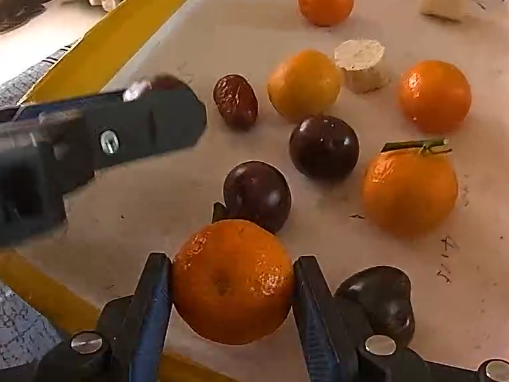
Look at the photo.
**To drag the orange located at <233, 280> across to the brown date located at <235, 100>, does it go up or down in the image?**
up

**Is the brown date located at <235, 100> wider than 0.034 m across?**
no

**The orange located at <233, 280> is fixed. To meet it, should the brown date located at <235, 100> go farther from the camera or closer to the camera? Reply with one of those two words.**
closer

